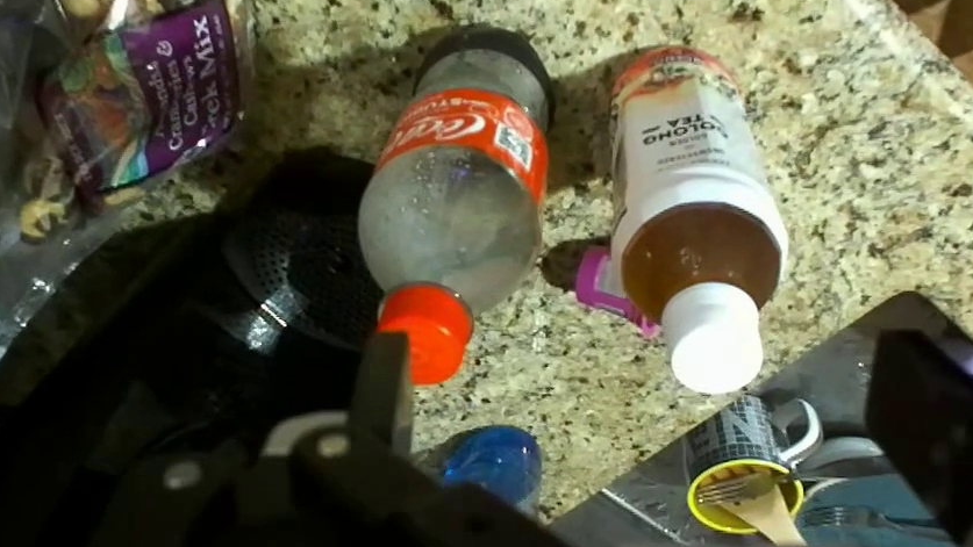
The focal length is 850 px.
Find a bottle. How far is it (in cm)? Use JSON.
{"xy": [459, 199], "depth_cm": 30.8}
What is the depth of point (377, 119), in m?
0.47
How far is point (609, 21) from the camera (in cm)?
42.7
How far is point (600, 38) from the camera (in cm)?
43.3
